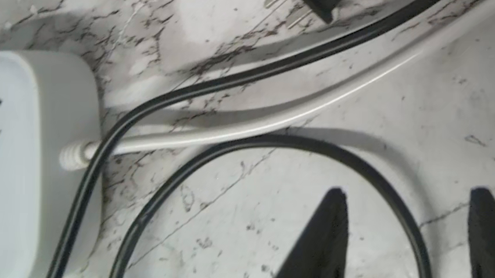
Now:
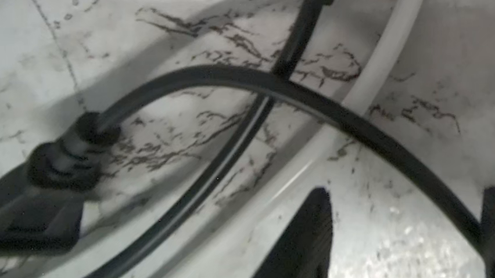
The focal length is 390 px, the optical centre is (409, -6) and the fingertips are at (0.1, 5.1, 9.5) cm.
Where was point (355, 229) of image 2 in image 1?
out of view
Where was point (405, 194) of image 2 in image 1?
out of view
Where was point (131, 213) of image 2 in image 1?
[361, 20]
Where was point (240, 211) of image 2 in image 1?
[446, 28]
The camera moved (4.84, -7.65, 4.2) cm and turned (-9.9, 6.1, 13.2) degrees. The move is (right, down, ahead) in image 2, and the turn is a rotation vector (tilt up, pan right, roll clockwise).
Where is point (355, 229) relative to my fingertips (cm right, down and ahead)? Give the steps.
Same point in image 1: out of view, so can't triangulate
Depth by eye ≈ 11.1 cm
Right of the camera ≈ -1.5 cm
Down from the camera ≈ 6.3 cm
Offset = (right, down, depth) − fingertips = (-1.5, 6.3, 11.1) − (0.1, 5.1, 9.5) = (-1.6, 1.2, 1.6) cm
If I closed now, would that point be between the fingertips? maybe
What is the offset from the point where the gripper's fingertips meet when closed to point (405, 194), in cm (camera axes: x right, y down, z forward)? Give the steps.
Same point in image 1: out of view, so can't triangulate
Depth by eye ≈ 10.9 cm
Right of the camera ≈ -0.1 cm
Down from the camera ≈ 5.2 cm
Offset = (right, down, depth) − fingertips = (-0.1, 5.2, 10.9) − (0.1, 5.1, 9.5) = (-0.2, 0.1, 1.4) cm
If I closed now, would that point be between the fingertips? maybe
